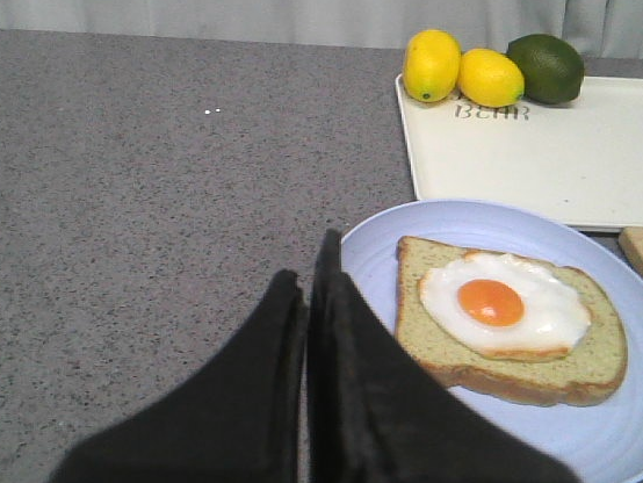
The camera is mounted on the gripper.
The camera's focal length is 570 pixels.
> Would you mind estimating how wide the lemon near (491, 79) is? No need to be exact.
Around 7 cm
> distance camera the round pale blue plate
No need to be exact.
Around 32 cm
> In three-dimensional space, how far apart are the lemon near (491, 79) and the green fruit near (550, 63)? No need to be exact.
Around 7 cm
